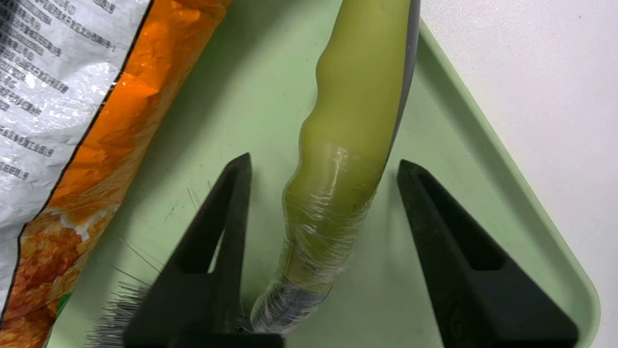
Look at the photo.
What is the distance between the camera and the spot at x=537, y=192 (centimeters)? No need to be exact. Leave out the unit.
Answer: 14
What's the depth to the spot at x=334, y=187 (centimeters)? No need to be exact. Leave out the unit.
Answer: 11
which one is more distant the spot at x=574, y=242 or the spot at x=281, y=313
Answer: spot at x=574, y=242
quick check: the spot at x=166, y=135 or the spot at x=211, y=8 closer to cam?
Answer: spot at x=211, y=8
Tell me how far it is between the spot at x=537, y=192 and the spot at x=281, y=313. Measure in centimeters. No need to be exact. Leave out the unit.
Answer: 11
How far is the spot at x=328, y=164 from where the picture was taken (centimeters)? No need to be exact. Leave out the unit.
Answer: 10
